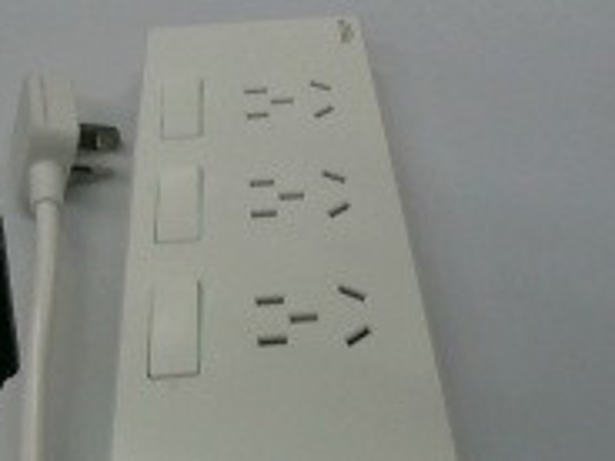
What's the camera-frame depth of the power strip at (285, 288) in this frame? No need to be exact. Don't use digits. twenty-one centimetres
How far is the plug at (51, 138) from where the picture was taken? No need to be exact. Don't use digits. twenty-four centimetres
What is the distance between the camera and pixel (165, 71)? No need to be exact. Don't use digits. twenty-seven centimetres
